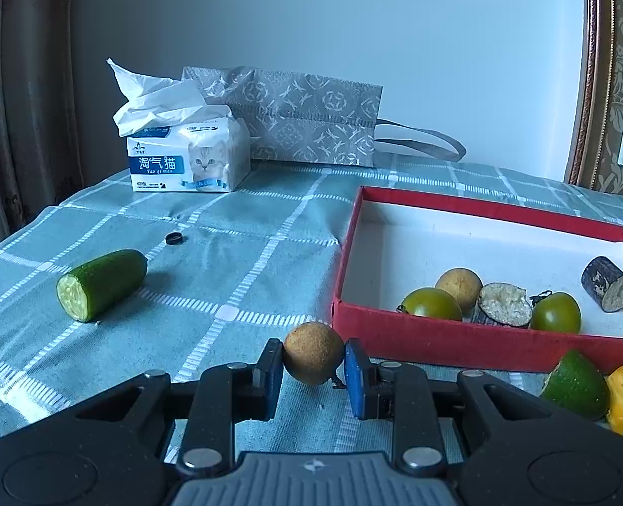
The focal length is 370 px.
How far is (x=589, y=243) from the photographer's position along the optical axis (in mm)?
312

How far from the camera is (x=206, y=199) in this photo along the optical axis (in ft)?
1.29

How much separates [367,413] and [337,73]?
2.497ft

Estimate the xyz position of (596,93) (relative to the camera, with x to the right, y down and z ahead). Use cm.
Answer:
(56.2, -31.8, 53.3)

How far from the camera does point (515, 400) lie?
0.251 ft

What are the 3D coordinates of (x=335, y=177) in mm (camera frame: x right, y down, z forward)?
(30, -96, 474)

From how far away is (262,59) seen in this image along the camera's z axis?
742 millimetres

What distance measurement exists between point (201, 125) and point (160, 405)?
0.37m

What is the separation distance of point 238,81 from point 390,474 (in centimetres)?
51.8

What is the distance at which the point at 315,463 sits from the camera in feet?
0.20

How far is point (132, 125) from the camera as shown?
1.278 feet

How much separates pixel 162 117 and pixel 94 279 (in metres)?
0.25

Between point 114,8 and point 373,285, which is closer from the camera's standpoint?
point 373,285

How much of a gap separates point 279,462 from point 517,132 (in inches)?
32.65

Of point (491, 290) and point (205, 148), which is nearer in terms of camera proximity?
point (491, 290)

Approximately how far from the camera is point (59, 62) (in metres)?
0.74

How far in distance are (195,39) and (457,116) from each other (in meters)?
0.61

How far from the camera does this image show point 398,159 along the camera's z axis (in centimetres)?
58.4

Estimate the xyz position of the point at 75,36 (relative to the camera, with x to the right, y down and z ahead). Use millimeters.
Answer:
(-655, -603, 760)

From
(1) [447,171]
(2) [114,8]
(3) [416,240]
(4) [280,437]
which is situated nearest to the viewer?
(4) [280,437]

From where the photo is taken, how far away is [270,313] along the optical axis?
0.23 metres

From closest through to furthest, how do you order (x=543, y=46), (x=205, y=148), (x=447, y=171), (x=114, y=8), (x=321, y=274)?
(x=321, y=274) < (x=205, y=148) < (x=447, y=171) < (x=543, y=46) < (x=114, y=8)

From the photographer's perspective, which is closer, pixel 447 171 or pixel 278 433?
pixel 278 433
